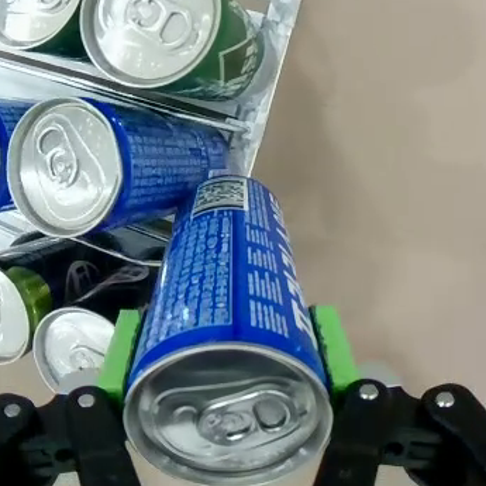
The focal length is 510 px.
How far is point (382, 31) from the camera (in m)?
0.29
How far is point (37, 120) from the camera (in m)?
0.17
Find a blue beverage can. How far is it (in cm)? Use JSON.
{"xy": [226, 299], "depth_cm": 11.6}
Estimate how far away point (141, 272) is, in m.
0.26
